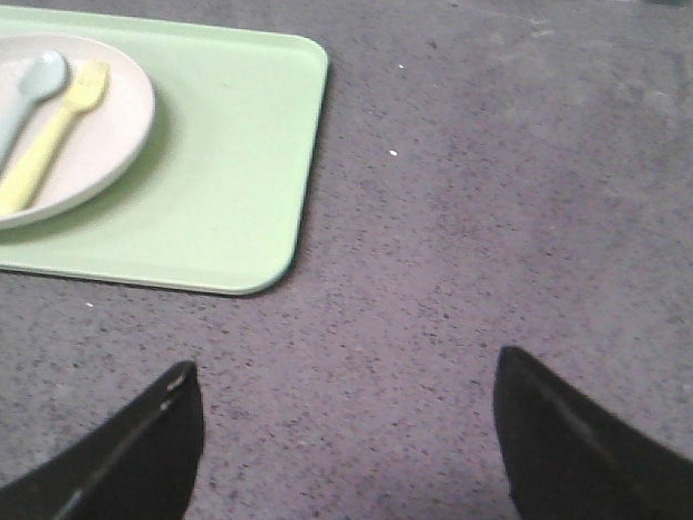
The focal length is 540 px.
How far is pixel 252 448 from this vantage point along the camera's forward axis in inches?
11.12

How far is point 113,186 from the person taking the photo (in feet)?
1.26

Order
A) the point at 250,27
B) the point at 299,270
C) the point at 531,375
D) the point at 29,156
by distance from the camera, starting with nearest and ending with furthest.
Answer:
the point at 531,375 → the point at 299,270 → the point at 29,156 → the point at 250,27

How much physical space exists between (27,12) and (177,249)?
0.32 metres

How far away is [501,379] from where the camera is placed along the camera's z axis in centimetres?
11.1

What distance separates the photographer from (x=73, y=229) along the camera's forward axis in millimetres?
362

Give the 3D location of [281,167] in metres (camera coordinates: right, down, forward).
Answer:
(-0.047, -0.067, 0.398)

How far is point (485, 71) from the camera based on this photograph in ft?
1.55

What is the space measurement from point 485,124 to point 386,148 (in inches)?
3.36

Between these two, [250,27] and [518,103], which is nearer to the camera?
[518,103]

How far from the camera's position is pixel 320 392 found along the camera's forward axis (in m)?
0.30

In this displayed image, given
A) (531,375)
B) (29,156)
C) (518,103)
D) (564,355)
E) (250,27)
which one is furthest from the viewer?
(250,27)

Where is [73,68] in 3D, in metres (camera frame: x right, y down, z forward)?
(-0.226, -0.158, 0.453)

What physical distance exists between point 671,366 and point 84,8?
0.56 metres

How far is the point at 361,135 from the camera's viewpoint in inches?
16.67

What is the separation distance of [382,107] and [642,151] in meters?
0.20

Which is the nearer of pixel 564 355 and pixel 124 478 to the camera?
pixel 124 478

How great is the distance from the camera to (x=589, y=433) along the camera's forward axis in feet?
0.27

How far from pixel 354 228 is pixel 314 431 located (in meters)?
0.14

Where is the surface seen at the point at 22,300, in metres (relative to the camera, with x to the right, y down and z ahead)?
(-0.194, 0.024, 0.332)

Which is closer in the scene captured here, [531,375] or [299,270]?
[531,375]

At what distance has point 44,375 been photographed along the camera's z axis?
30.5 cm

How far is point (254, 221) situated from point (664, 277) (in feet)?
0.87
